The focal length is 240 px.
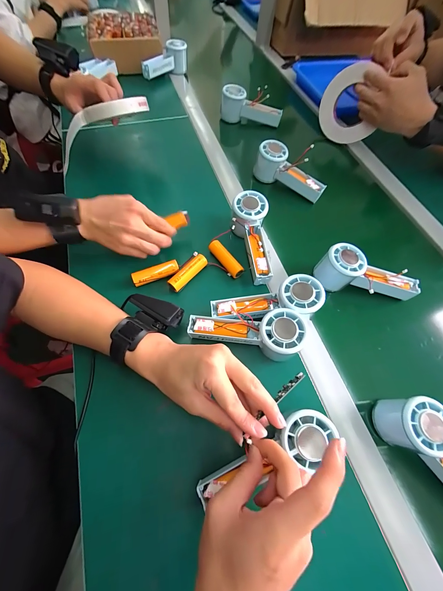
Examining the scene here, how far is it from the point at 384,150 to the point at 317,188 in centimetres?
23.9

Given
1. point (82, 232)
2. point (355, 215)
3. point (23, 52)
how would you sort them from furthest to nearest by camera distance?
point (355, 215)
point (23, 52)
point (82, 232)

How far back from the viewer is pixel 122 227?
33.6 cm

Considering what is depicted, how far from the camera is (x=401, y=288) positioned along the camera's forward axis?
1.206ft

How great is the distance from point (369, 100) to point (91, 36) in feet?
2.337

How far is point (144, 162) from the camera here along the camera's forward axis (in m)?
0.534

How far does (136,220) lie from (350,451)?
1.326 feet

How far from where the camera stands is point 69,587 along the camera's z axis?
0.321m

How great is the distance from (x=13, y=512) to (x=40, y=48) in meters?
0.716

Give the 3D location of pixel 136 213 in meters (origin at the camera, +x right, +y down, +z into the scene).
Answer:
(-0.120, -0.116, 0.339)

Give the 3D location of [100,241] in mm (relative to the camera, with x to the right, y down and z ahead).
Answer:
(-179, -81, 357)

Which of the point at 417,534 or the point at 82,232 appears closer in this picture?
the point at 417,534

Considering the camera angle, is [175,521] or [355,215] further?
[355,215]

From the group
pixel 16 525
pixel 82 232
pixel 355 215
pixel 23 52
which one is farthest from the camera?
pixel 355 215

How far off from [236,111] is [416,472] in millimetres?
779

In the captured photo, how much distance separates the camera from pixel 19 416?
29.9cm

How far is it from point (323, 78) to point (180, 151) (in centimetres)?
58.7

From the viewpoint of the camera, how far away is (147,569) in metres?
0.242

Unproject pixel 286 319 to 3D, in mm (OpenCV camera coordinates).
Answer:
(80, 29, 295)

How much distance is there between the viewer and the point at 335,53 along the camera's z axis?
2.563ft

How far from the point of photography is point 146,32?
2.148 ft

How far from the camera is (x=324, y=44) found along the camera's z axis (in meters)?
0.760

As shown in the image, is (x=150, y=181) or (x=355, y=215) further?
(x=355, y=215)
